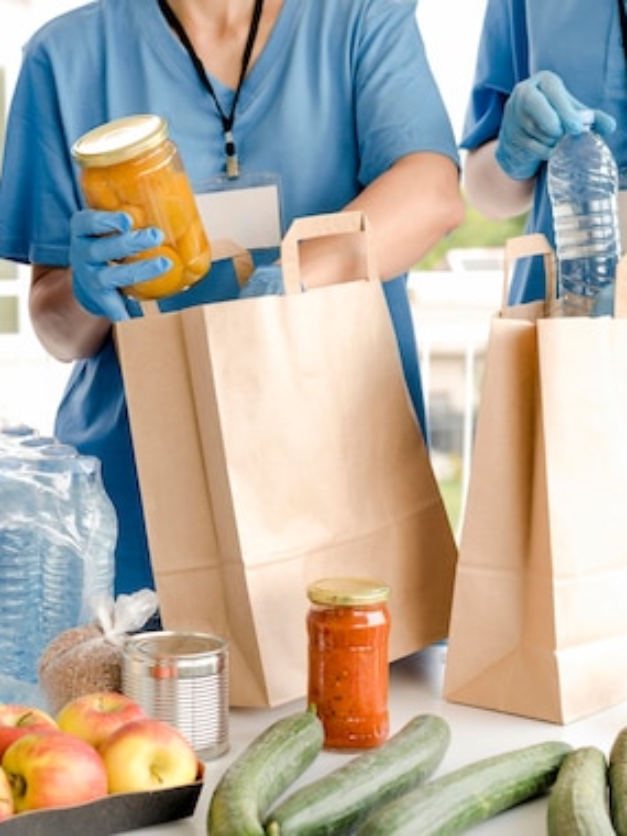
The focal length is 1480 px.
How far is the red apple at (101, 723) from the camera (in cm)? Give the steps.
Edge pixels: (67, 733), (125, 695)
True span ≈ 5.5 cm
Span in pixels = √((125 − 67)² + (733 − 695)²) = 69 px
Distance = focal length × true span ÷ span in pixels = 1480 × 5.5 ÷ 69 = 118.0 cm
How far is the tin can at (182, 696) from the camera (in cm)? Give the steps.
Edge pixels: (204, 633), (204, 761)
True span ≈ 11.0 cm
Span in pixels = 761 − 633 = 128 px
Distance = focal length × true span ÷ span in pixels = 1480 × 11.0 ÷ 128 = 127.2 cm
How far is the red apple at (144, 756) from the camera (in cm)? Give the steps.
Edge pixels: (101, 757), (198, 757)
True span ≈ 7.4 cm
Span in pixels = 198 − 101 = 97 px
Distance = focal length × true span ÷ span in pixels = 1480 × 7.4 ÷ 97 = 112.9 cm
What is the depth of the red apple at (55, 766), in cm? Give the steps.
Edge pixels: (3, 771), (106, 772)
True span ≈ 7.5 cm
Span in pixels = √((106 − 3)² + (772 − 771)²) = 103 px
Distance = focal length × true span ÷ span in pixels = 1480 × 7.5 ÷ 103 = 107.8 cm
